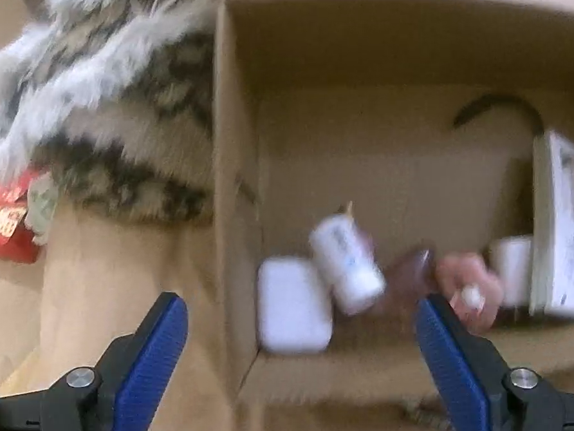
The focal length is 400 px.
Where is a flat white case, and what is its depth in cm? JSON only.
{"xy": [294, 315], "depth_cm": 21.3}
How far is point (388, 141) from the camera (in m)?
0.265
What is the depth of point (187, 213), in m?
0.264
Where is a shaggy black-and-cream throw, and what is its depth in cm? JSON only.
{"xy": [127, 76], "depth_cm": 22.8}
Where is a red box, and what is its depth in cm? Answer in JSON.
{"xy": [1, 225], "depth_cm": 69.4}
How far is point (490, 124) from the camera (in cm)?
26.5
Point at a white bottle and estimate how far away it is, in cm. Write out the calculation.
Location: (349, 263)
Endpoints: (325, 218), (369, 308)
Apparent span = √((369 − 325)² + (308 − 218)²) = 100 px
Physical span ≈ 5.4 cm
Distance = focal length × physical span / apparent span = 400 × 5.4 / 100 = 21.6 cm
